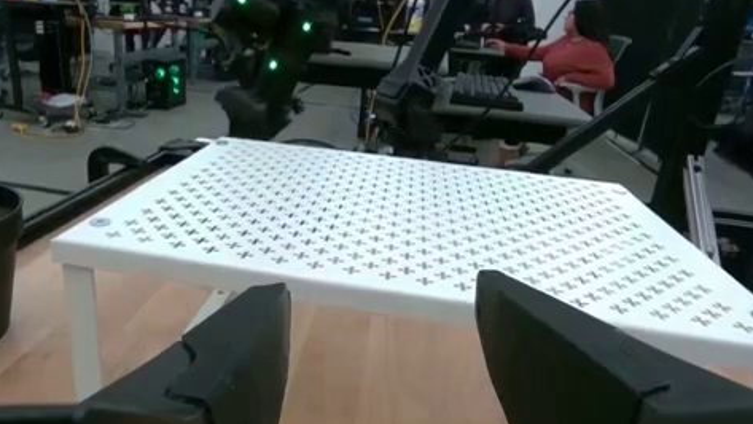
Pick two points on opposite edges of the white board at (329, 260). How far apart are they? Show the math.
Actual span ~ 32.3 cm
Edges: (54, 260), (710, 260)
Span in pixels = 710 - 54 = 656 px
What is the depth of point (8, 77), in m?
3.432
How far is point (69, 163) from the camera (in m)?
2.679
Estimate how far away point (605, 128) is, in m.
0.712
